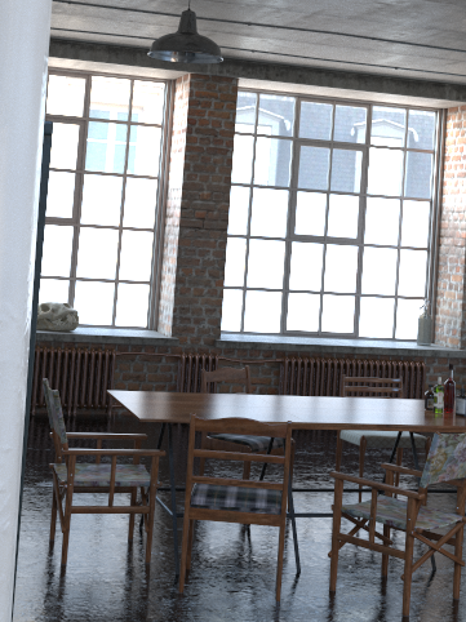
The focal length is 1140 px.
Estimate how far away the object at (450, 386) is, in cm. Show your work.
Edges: (450, 362), (448, 416)
True size: about 36.9 cm
Size in the image = sqrt((450 - 448)^2 + (416 - 362)^2) = 54 px
Distance = focal length * true size / size in the image = 1140 * 36.9 / 54 = 779.0 cm
